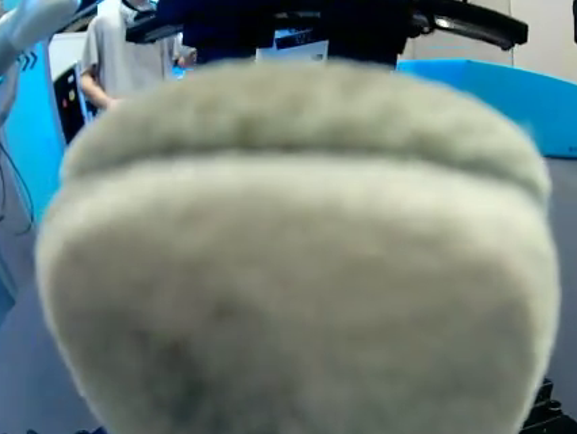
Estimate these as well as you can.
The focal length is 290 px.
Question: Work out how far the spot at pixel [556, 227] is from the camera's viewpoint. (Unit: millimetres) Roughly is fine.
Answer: 169 mm

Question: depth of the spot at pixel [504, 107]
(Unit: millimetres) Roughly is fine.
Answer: 297 mm

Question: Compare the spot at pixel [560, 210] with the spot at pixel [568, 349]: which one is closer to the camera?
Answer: The spot at pixel [568, 349]

